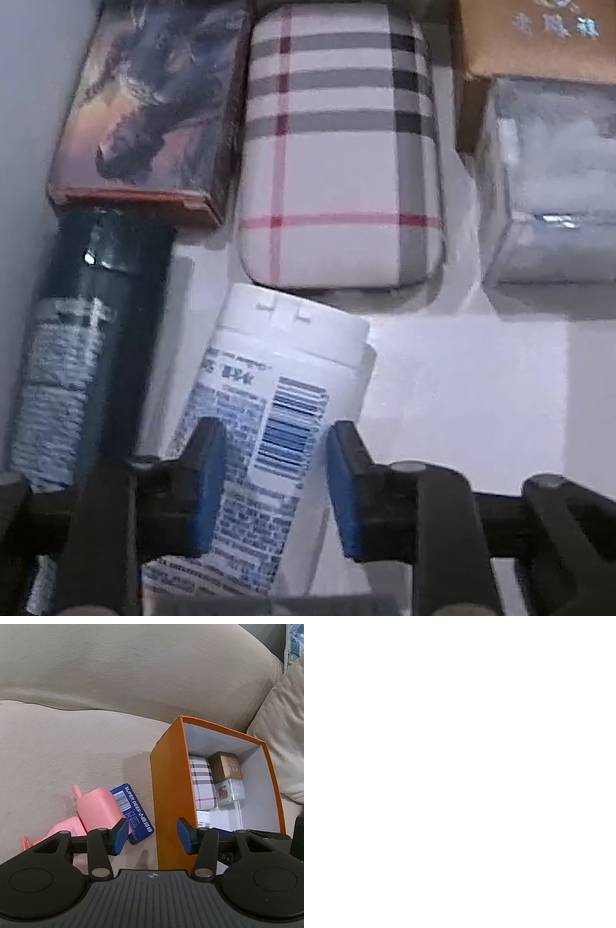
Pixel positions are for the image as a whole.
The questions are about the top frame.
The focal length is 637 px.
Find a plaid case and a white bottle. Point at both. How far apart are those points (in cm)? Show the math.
Plaid case: at (342, 135), depth ≈ 19.5 cm
White bottle: at (282, 393), depth ≈ 14.5 cm
Offset across the image ≈ 7.3 cm
Depth offset = 19.5 - 14.5 = 5.0 cm
Total distance = √(offset across the image² + depth offset²) = √(7.3² + 5.0²) = 8.8 cm
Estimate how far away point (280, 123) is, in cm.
20.0
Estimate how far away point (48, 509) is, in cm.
8.1
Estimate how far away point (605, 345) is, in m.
0.172
